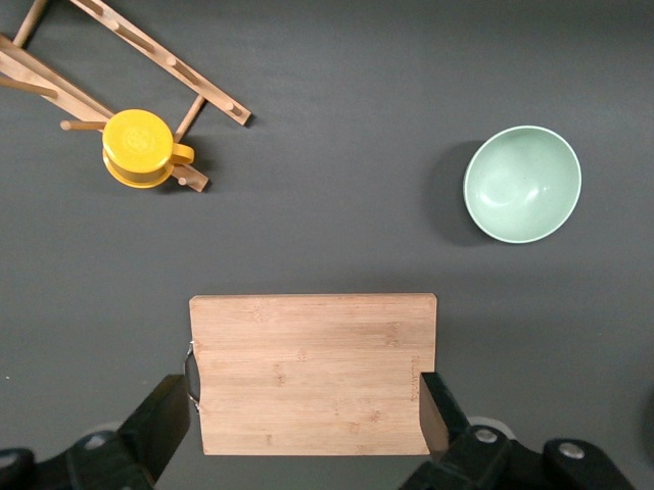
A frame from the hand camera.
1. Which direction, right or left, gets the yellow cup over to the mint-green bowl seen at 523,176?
Right
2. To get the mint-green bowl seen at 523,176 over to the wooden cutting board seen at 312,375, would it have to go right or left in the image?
Left
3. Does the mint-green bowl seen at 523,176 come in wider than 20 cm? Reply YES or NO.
NO
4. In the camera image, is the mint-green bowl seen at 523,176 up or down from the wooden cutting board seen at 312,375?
Up
